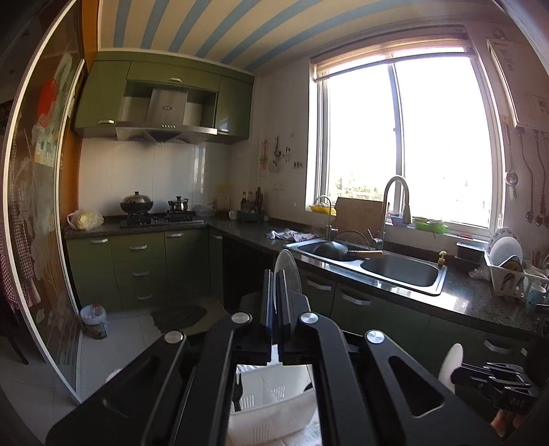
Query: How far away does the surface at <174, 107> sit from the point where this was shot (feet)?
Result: 5 feet.
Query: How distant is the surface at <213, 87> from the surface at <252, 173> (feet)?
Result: 3 feet.
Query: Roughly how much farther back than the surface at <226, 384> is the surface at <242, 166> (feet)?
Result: 7 feet.
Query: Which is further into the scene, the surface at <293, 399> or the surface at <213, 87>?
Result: The surface at <213, 87>.
